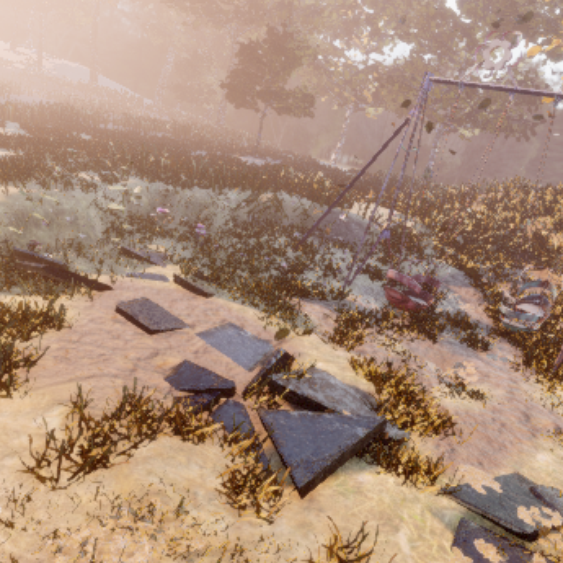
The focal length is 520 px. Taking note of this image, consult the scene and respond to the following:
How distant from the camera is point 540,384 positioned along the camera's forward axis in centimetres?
1155

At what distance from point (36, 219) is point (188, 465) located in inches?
392

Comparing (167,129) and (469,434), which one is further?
(167,129)

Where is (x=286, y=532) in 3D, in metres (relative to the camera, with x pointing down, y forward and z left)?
(2.85, 5.74, -0.05)

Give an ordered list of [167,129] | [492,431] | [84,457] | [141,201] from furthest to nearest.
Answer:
1. [167,129]
2. [141,201]
3. [492,431]
4. [84,457]

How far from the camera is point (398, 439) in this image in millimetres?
7676

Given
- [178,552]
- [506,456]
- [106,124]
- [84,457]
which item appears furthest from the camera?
[106,124]

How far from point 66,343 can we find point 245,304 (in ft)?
15.2

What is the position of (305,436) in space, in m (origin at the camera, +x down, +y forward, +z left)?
(2.18, 7.15, -0.34)

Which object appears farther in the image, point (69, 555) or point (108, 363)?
point (108, 363)

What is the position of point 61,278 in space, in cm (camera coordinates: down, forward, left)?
(-4, 1108, 468)

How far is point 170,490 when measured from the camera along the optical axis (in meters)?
5.67

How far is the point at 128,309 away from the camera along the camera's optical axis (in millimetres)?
10656

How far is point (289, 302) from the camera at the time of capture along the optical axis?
12858 mm

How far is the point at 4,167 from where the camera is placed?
15.2m

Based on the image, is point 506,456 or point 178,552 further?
point 506,456

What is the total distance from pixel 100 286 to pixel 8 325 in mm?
3158

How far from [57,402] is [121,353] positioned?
2314mm

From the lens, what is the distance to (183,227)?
61.6 ft

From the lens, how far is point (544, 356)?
12679 mm

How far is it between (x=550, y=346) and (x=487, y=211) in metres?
16.4

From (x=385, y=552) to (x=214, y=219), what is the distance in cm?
1509

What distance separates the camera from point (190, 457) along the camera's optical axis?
6427 millimetres
